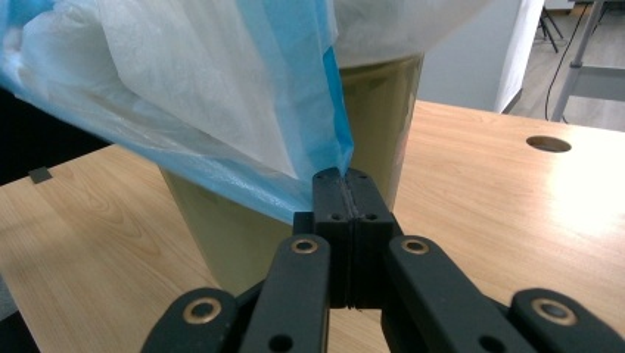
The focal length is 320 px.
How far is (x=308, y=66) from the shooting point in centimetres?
10.6

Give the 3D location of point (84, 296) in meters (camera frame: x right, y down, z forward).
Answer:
(-0.185, 0.098, 0.259)

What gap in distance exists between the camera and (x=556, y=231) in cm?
28.3

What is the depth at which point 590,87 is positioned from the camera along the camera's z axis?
1.455 metres

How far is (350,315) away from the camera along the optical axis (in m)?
0.228

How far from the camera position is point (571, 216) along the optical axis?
11.75 inches

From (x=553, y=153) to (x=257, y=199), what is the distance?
1.373 ft

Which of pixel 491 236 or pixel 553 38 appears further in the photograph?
pixel 553 38

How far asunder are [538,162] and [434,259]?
40.4 centimetres

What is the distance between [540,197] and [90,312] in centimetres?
42.0

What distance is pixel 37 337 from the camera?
23.1cm

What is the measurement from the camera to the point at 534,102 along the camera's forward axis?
2103 mm

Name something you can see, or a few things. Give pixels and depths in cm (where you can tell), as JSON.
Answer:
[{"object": "bin", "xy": [376, 125]}, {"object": "bag", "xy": [183, 88], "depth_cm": 12.7}]

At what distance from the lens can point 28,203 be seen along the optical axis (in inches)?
15.15

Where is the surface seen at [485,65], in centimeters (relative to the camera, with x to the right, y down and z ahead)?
(87.2, -55.5, 159.7)

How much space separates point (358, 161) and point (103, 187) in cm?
37.3

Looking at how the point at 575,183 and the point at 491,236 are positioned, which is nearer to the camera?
the point at 491,236

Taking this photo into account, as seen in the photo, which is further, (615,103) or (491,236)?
(615,103)
